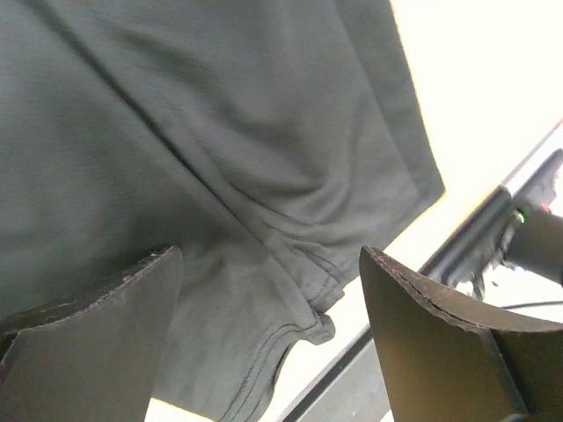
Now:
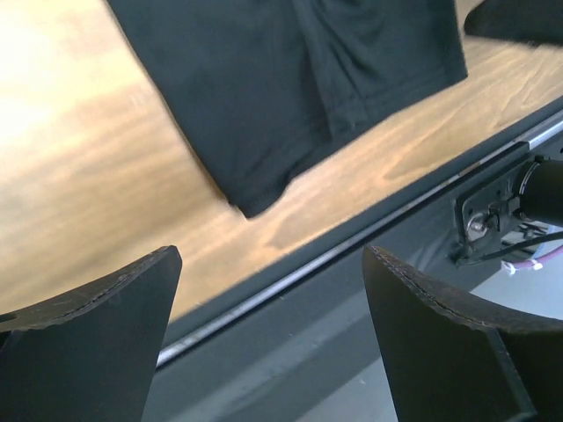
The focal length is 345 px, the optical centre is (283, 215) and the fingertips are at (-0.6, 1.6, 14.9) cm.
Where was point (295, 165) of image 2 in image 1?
[279, 363]
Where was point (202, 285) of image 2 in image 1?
out of view
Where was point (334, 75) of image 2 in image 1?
[305, 273]
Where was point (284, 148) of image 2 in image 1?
[263, 359]
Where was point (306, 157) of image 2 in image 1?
[287, 349]
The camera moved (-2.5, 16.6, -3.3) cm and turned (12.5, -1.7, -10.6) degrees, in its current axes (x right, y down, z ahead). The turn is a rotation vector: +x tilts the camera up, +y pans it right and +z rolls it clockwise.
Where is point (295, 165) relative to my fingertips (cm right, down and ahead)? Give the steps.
In image 1: (279, 363)
Lens distortion: small
Without the rotation = (279, 363) rotated by (-12.5, 1.7, 10.6) degrees = (251, 459)
Parallax in y = 459 - 165 = 294 px
Pixels from centre = 459 - 215 = 244 px
Depth = (focal length * move down - pixels from centre * move ahead) / parallax = (345 * 16.6 - 244 * (-3.3)) / 294 = (5727 - (-805.2)) / 294 = 6532.2 / 294 = 22.2 cm
Right of the camera = (x - centre x) * depth / focal length = (295 - 283) * 22.2 / 345 = 0.8 cm
Down from the camera = (y - centre y) * depth / focal length = (165 - 215) * 22.2 / 345 = -3.2 cm
From the fingertips = (right, down, depth) - fingertips = (0.8, -3.2, 22.2) - (-0.6, 1.6, 14.9) = (1.4, -4.8, 7.3) cm
Between the fingers? no
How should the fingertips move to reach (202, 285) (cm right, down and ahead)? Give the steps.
In image 1: out of view, so can't triangulate
Estimated depth: about 22.7 cm
Right of the camera = (x - centre x) * depth / focal length = (202 - 283) * 22.7 / 345 = -5.3 cm
Down from the camera = (y - centre y) * depth / focal length = (285 - 215) * 22.7 / 345 = 4.6 cm
From the fingertips = (right, down, depth) - fingertips = (-5.3, 4.6, 22.7) - (-0.6, 1.6, 14.9) = (-4.7, 3.0, 7.8) cm
Between the fingers? no
